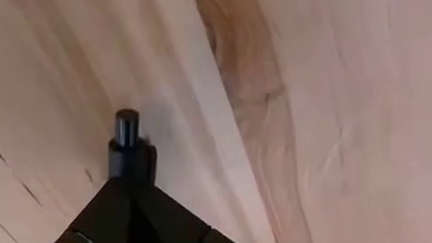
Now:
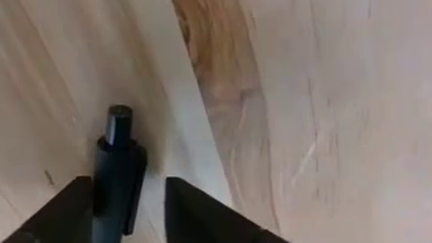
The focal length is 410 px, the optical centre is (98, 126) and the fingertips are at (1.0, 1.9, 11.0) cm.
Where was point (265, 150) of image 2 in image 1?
[291, 149]
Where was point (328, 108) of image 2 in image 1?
[351, 109]
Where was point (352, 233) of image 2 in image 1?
[379, 229]
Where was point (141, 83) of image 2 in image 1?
[172, 88]
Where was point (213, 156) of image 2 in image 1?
[241, 155]
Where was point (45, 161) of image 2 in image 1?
[85, 160]
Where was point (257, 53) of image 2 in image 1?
[279, 58]
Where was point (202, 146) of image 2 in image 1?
[230, 145]
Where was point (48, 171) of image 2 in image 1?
[88, 170]
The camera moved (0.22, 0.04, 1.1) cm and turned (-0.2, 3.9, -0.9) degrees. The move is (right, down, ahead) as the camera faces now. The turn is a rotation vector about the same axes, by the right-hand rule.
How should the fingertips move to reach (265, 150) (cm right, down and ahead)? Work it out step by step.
In image 1: (291, 149)
Lens distortion: small
Corrected for the turn = (291, 149) rotated by (0.2, -3.9, 0.9) degrees = (258, 150)
Disparity in x = 258 - 265 = -7 px, too small to triangulate
Estimated depth: about 11.6 cm
Right of the camera = (x - centre x) * depth / focal length = (265 - 98) * 11.6 / 410 = 4.7 cm
Down from the camera = (y - centre y) * depth / focal length = (150 - 126) * 11.6 / 410 = 0.7 cm
From the fingertips = (right, down, depth) - fingertips = (4.7, 0.7, 11.6) - (1.0, 1.9, 11.0) = (3.7, -1.2, 0.6) cm
Between the fingers? maybe
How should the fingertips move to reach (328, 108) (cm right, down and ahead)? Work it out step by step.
In image 1: (351, 109)
Lens distortion: small, but the point shifts too little to triangulate reliably
Estimated depth: about 11.2 cm
Right of the camera = (x - centre x) * depth / focal length = (328 - 98) * 11.2 / 410 = 6.3 cm
Down from the camera = (y - centre y) * depth / focal length = (108 - 126) * 11.2 / 410 = -0.5 cm
From the fingertips = (right, down, depth) - fingertips = (6.3, -0.5, 11.2) - (1.0, 1.9, 11.0) = (5.3, -2.4, 0.2) cm
Between the fingers? no
